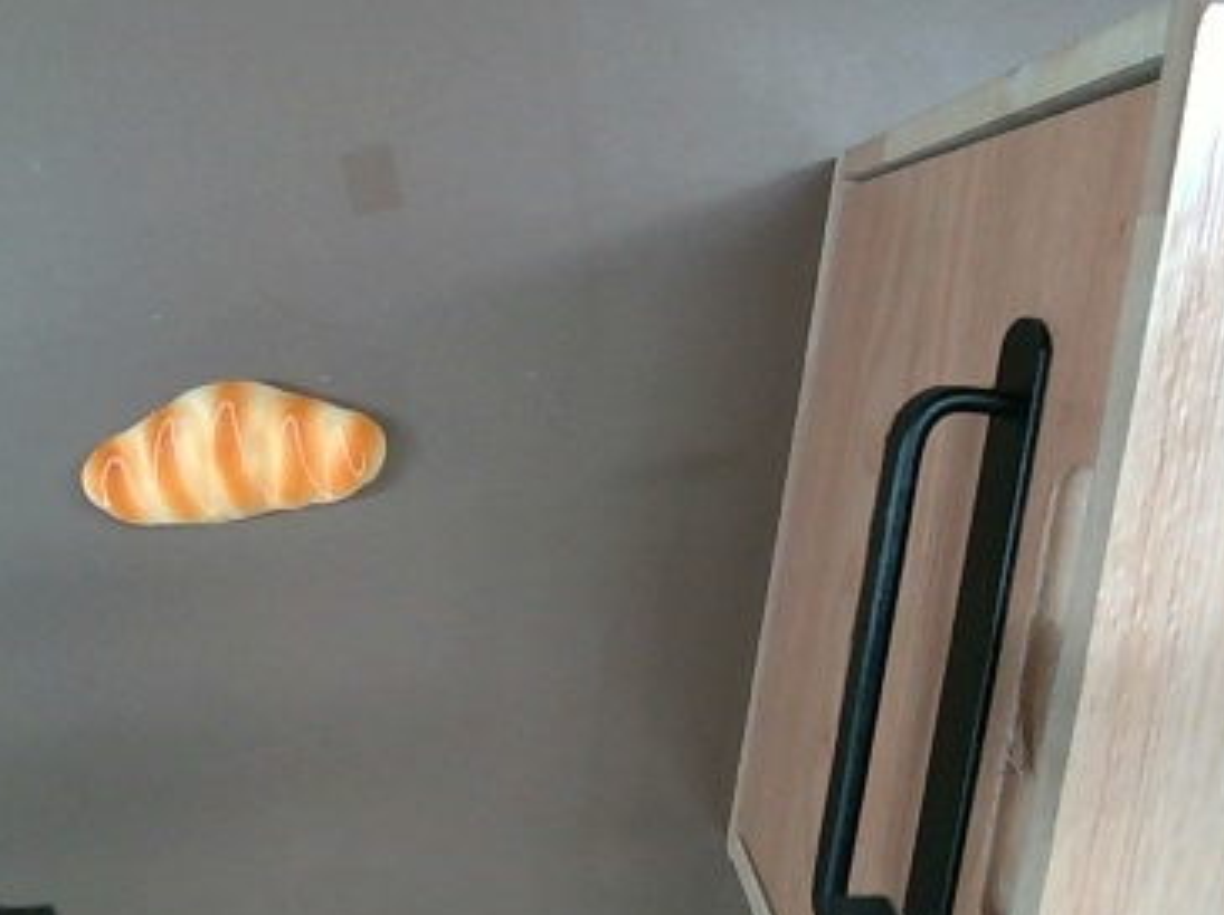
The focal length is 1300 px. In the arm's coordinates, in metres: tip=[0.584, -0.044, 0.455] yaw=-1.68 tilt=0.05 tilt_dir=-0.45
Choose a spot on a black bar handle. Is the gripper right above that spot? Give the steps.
Black bar handle: at (1011, 407)
Where the gripper would land: (485, 445)
Offset right in the picture ~ 0.144 m
Offset up in the picture ~ 0.040 m
Picture right, in the arm's axes = (cos(yaw), sin(yaw)) = (cos(-1.68), sin(-1.68)) = (-0.109, -0.994)
Picture up, in the arm's axes = (-sin(yaw), cos(yaw)) = (0.994, -0.109)
Move = offset right * picture right + offset up * picture up = 0.144 * (-0.109, -0.994) + 0.040 * (0.994, -0.109) = (0.024, -0.147) m
Goal = tip + move = (0.584, -0.044) + (0.024, -0.147) = (0.608, -0.191) m
Distance to move = sqrt(0.024**2 + (-0.147)**2) = 0.149 m
Lined up (within 0.02 m)? 0.149 >= 0.02, so no
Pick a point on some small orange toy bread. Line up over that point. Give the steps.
Small orange toy bread: at (236, 450)
Where the gripper would land: (485, 445)
Offset right in the picture ~ -0.110 m
Offset up in the picture ~ 0.003 m
Picture right, in the arm's axes = (cos(yaw), sin(yaw)) = (cos(-1.68), sin(-1.68)) = (-0.109, -0.994)
Picture up, in the arm's axes = (-sin(yaw), cos(yaw)) = (0.994, -0.109)
Move = offset right * picture right + offset up * picture up = -0.110 * (-0.109, -0.994) + 0.003 * (0.994, -0.109) = (0.015, 0.109) m
Goal = tip + move = (0.584, -0.044) + (0.015, 0.109) = (0.599, 0.065) m
Distance to move = sqrt(0.015**2 + 0.109**2) = 0.110 m
Lined up already (within 0.02 m)? 0.110 >= 0.02, so no
